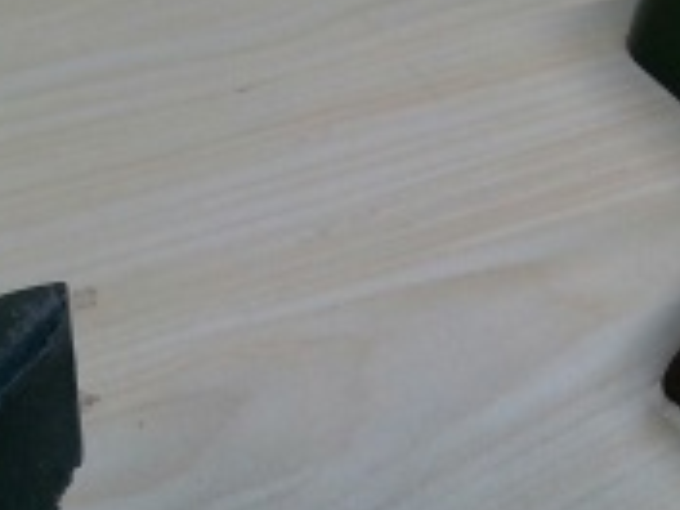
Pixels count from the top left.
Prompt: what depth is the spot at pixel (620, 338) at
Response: Roughly 18.2 cm

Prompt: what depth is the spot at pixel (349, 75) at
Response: Roughly 24.1 cm

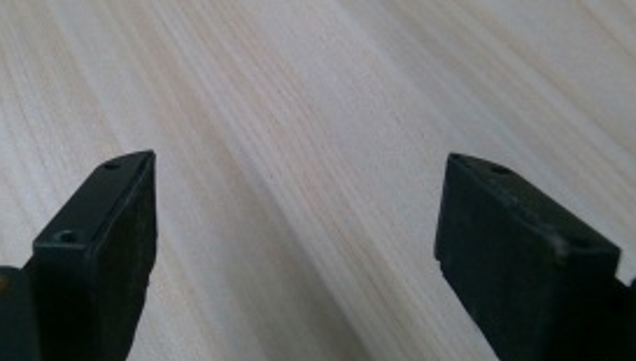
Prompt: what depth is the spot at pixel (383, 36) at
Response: Roughly 16.2 cm

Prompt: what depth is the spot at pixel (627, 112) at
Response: Roughly 15.6 cm

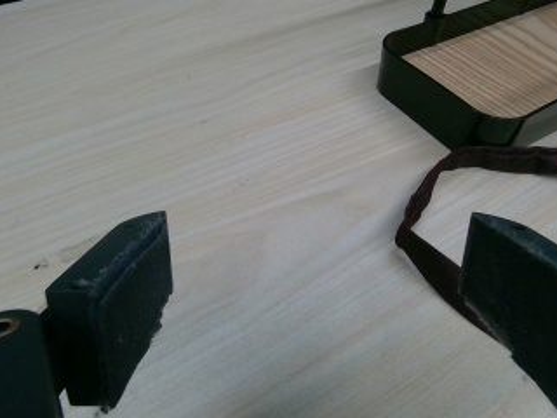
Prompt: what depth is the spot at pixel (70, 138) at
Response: Roughly 22.9 cm

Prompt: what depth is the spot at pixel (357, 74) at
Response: Roughly 25.9 cm

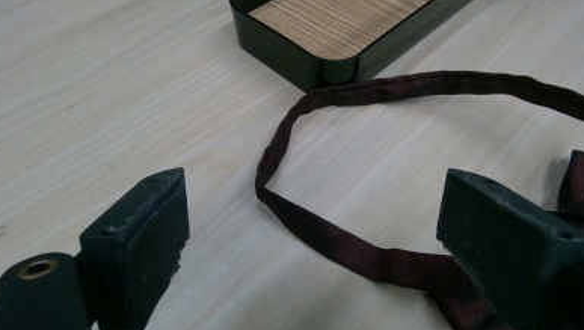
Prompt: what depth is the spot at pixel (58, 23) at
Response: Roughly 24.6 cm

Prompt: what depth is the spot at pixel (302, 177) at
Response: Roughly 16.8 cm

